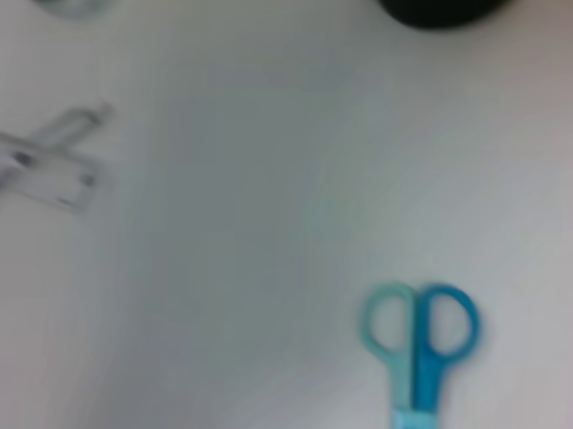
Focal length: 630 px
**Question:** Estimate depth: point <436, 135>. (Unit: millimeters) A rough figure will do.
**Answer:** 292 mm.

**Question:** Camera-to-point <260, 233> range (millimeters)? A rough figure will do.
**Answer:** 310 mm.

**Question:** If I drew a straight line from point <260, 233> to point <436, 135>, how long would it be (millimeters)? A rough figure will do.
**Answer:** 96 mm.

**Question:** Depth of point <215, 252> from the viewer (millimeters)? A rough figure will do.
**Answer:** 316 mm.

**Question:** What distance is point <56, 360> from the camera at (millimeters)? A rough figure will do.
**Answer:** 331 mm.

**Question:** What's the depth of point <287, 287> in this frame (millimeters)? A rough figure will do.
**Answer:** 299 mm.

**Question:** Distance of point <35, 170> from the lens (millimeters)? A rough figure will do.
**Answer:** 363 mm.

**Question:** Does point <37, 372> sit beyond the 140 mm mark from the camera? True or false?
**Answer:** True.

